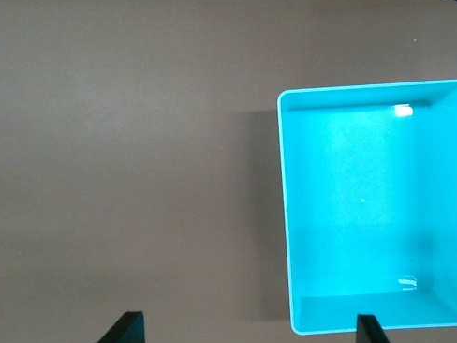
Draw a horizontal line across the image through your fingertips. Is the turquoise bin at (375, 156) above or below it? Above
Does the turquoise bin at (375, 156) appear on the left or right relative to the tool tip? Right
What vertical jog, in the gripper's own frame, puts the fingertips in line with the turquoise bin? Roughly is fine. Up: 0.07 m
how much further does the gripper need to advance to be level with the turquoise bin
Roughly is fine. 0.39 m
